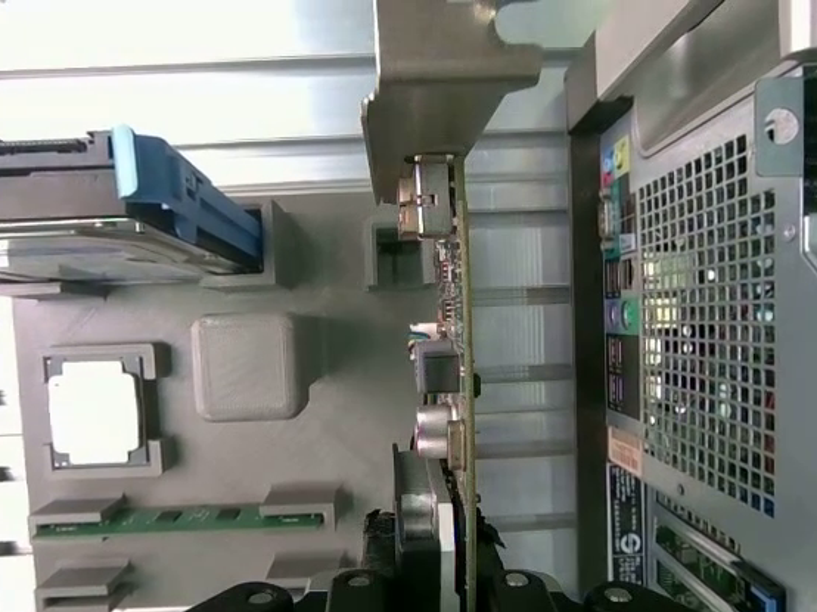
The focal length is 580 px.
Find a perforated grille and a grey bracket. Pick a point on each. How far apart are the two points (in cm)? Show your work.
Perforated grille: pixel (707, 229), depth ≈ 19.1 cm
Grey bracket: pixel (87, 589), depth ≈ 27.5 cm
Gap across the image ≈ 29.4 cm
Depth gap = 27.5 - 19.1 = 8.4 cm
Distance = √(gap across the image² + depth gap²) = √(29.4² + 8.4²) = 30.6 cm
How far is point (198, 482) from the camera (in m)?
0.297
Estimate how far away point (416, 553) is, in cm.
11.4
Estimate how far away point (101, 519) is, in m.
0.272
